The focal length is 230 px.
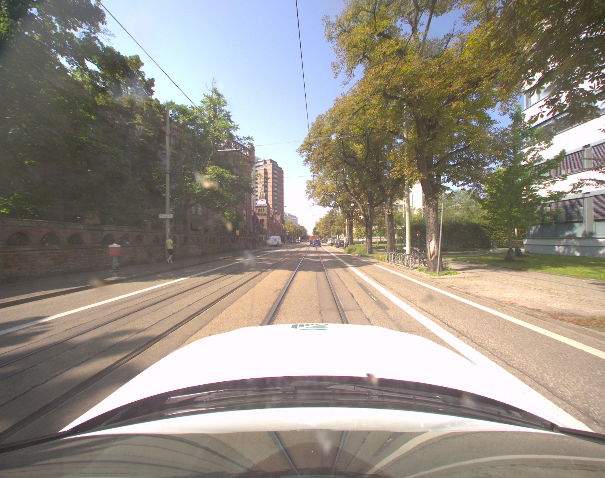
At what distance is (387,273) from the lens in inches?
400

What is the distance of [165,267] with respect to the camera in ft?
42.8

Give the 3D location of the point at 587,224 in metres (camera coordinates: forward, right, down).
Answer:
(14.58, 18.10, -0.84)

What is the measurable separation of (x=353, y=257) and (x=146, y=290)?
50.0ft

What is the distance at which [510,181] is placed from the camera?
13088 millimetres

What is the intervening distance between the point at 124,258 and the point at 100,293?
260 inches

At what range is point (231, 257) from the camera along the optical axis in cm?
2182

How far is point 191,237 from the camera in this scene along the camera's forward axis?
19716 millimetres

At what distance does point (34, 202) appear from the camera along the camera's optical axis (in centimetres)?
1037

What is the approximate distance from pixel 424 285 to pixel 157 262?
15548 mm

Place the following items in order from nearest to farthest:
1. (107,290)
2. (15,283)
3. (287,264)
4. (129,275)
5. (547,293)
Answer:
(547,293) → (107,290) → (15,283) → (129,275) → (287,264)

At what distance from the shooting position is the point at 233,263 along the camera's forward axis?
1531cm

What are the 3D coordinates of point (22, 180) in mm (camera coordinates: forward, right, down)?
(10525, -13228, -2641)

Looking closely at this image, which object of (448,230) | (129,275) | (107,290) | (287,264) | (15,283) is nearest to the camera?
(107,290)

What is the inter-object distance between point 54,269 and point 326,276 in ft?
36.0

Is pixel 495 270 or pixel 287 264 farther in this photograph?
pixel 287 264

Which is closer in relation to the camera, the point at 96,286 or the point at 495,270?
the point at 96,286

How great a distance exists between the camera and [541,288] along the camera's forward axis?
6611 millimetres

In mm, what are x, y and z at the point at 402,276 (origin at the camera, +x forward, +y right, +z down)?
(9249, 3925, 1579)

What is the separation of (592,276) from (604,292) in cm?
287

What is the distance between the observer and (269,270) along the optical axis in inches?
448

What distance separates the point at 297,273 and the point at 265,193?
6568cm

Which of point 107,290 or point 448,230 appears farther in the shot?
point 448,230
